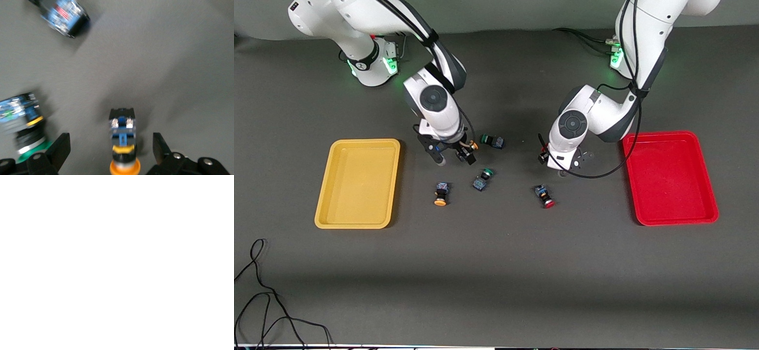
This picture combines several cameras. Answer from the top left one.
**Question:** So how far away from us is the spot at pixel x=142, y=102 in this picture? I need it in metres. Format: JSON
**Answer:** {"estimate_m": 0.185}

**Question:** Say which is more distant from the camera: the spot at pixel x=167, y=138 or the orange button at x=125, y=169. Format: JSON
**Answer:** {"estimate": "spot at pixel x=167, y=138"}

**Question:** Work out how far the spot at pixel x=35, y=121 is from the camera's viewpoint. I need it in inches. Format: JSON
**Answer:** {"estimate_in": 6.4}

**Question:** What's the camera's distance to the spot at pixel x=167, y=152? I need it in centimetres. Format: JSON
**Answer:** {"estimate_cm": 11.3}

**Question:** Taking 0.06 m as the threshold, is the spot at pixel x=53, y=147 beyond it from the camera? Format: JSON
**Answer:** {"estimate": true}

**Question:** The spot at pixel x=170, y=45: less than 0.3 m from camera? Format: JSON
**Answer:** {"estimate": true}

